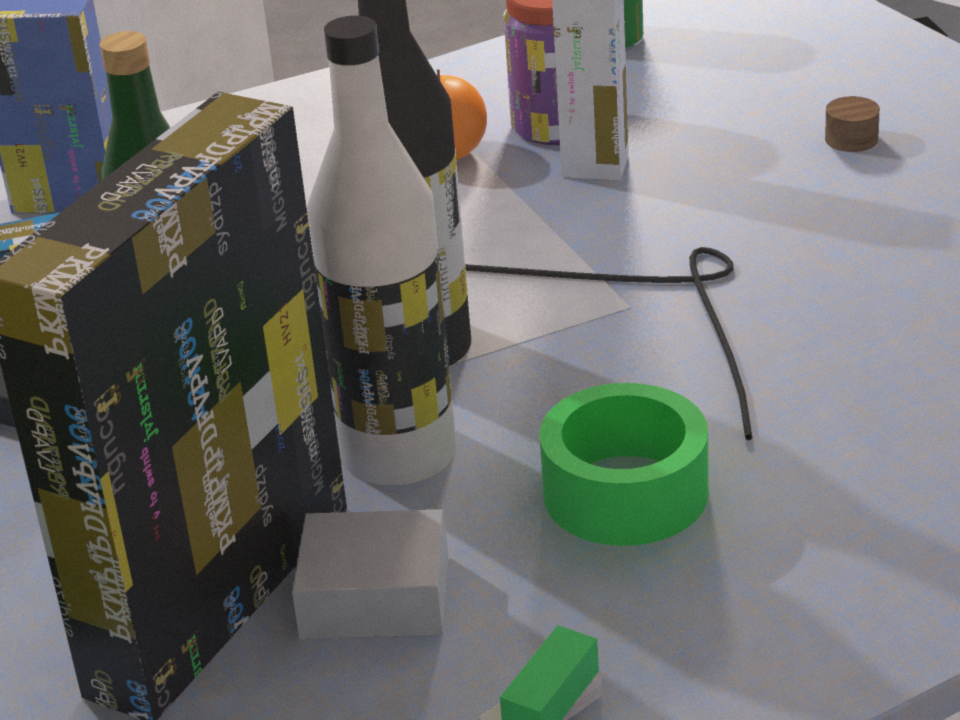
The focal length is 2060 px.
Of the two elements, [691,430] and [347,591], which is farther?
[691,430]

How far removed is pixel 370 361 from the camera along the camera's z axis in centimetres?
125.9

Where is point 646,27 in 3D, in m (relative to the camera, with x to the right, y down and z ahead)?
(0.148, -0.296, 1.836)

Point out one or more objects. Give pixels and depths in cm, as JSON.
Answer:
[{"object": "cylinder", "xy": [852, 123], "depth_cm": 161.1}]

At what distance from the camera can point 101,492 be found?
105.6cm

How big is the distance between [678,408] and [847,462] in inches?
4.56

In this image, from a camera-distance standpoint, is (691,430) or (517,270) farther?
(517,270)

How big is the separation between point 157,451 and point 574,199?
58.5 centimetres

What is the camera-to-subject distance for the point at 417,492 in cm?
130.5

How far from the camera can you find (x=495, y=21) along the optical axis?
357.6 cm

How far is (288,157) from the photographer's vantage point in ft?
3.748

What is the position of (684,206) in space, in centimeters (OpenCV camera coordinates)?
(15.6, -11.7, 157.4)

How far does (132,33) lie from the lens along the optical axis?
4.434 ft

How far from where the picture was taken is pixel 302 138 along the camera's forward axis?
170.7cm

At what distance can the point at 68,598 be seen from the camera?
112.2 centimetres

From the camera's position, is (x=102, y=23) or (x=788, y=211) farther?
(x=102, y=23)

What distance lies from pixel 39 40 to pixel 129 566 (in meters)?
0.590
